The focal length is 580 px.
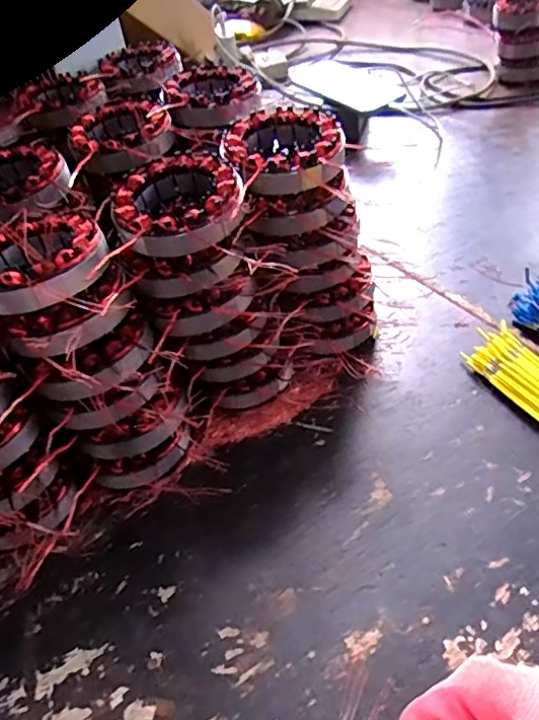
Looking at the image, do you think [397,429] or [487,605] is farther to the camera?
[397,429]

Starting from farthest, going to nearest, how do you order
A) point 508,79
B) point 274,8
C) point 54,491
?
point 274,8, point 508,79, point 54,491

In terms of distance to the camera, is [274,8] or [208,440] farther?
[274,8]

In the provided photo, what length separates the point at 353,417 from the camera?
468 mm

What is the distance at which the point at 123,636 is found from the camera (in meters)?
0.362

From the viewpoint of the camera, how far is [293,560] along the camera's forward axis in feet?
1.263

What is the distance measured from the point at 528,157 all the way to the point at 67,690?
75.7 centimetres

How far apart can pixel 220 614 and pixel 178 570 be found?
0.142 feet

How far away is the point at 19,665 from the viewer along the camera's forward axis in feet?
1.166

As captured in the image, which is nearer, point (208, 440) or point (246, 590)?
point (246, 590)

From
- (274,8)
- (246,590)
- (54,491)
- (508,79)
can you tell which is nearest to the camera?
(246,590)

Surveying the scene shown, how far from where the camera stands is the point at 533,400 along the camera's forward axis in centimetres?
43.9

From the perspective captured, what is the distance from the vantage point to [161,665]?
1.134 ft

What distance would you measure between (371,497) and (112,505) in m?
0.193

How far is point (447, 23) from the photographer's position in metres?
1.111

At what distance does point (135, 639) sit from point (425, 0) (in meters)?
1.426

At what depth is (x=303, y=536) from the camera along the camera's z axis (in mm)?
397

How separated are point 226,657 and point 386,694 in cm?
9.4

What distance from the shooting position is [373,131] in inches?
35.15

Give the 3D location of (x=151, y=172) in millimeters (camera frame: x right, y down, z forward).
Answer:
(-83, -131, 405)

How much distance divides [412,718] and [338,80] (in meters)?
0.866

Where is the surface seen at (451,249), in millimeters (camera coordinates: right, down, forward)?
(192, -116, 610)

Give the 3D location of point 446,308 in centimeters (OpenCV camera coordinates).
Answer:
(16.6, -4.8, 54.1)
